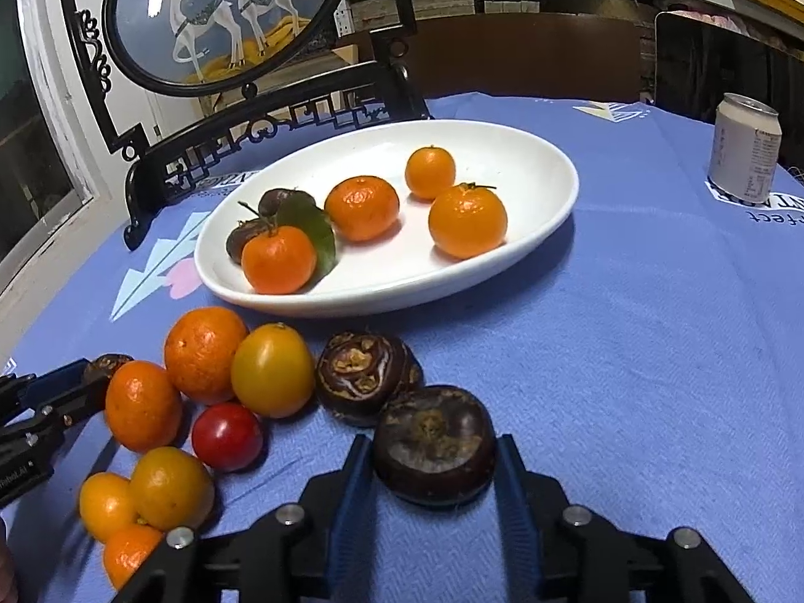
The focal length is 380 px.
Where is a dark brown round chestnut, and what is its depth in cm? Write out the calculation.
Position in the image: (433, 438)
Edges: (373, 446), (494, 446)
Apparent size = 494 − 373 = 121 px
Physical size ≈ 3.9 cm
Depth = focal length × physical size / apparent size = 380 × 3.9 / 121 = 12.2 cm
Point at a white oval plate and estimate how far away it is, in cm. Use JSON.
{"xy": [536, 179], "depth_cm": 23.5}
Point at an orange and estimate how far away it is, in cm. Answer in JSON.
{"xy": [204, 338], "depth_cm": 14.3}
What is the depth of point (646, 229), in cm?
21.1
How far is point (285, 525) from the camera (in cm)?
7.2
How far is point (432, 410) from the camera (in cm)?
12.1
